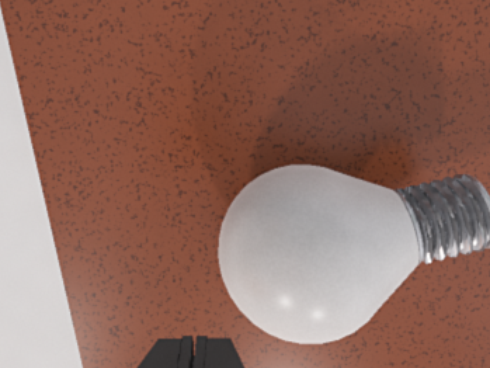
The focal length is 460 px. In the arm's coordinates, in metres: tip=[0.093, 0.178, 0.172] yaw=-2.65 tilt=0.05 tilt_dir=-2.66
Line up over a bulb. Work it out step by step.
Bulb: pixel (340, 245)
Where the gripper would land: (202, 220)
Gap right in the picture ≈ 0.040 m
Gap up in the picture ≈ 0.014 m (measured in the arm's xy plane; from this camera angle, the point appears below the landing spot)
Picture right, in the arm's axes = (cos(yaw), sin(yaw)) = (cos(-2.65), sin(-2.65)) = (-0.882, -0.472)
Picture up, in the arm's axes = (-sin(yaw), cos(yaw)) = (0.472, -0.882)
Move = gap right × picture right + gap up × picture up = 0.040 × (-0.882, -0.472) + 0.014 × (0.472, -0.882) = (-0.029, -0.031) m
New position = tip + move = (0.093, 0.178) + (-0.029, -0.031) = (0.064, 0.147) m
Distance to move = √((-0.029)² + (-0.031)²) = 0.042 m
Lined up before the move (within 0.02 m)? 0.042 ≥ 0.02, so no
